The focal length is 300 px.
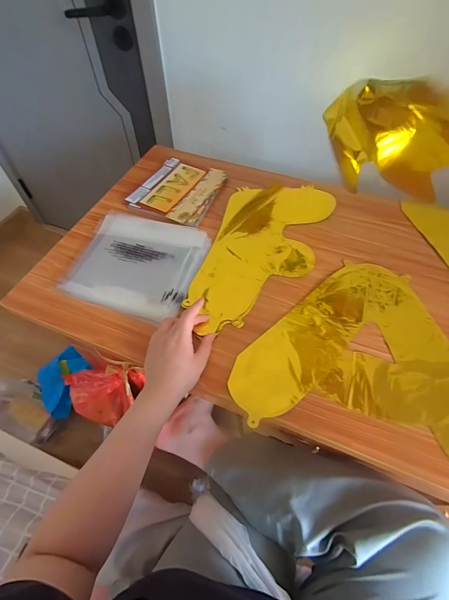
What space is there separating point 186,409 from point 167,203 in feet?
1.47

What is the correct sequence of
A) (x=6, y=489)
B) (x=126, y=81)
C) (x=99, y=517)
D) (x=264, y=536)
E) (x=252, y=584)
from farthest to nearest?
(x=126, y=81) > (x=6, y=489) > (x=264, y=536) > (x=252, y=584) > (x=99, y=517)

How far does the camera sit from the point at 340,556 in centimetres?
43.2

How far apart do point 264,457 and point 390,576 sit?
8.84 inches

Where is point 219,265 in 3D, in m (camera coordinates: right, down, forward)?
(-0.009, -0.066, 0.579)

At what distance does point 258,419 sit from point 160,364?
158 millimetres

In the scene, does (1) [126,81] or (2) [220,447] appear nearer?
(2) [220,447]

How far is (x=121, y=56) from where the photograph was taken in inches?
32.99

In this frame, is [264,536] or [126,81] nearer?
[264,536]

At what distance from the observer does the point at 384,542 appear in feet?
1.35

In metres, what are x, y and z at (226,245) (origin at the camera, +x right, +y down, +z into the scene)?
(0.005, -0.110, 0.607)

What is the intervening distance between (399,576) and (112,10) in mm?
1249

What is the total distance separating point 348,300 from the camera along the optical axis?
54.0cm

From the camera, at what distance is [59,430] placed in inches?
42.77

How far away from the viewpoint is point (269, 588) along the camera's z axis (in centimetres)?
44.4

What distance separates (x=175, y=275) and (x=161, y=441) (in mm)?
332

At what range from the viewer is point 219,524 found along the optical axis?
51.7 centimetres

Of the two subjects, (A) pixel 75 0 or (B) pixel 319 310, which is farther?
(A) pixel 75 0

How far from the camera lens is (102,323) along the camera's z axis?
512 millimetres

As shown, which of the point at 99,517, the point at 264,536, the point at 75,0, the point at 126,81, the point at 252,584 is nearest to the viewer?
the point at 99,517

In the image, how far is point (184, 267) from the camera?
57.5 centimetres

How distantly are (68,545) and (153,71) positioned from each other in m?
1.03

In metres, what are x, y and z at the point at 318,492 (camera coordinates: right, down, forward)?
(0.145, 0.297, 0.469)
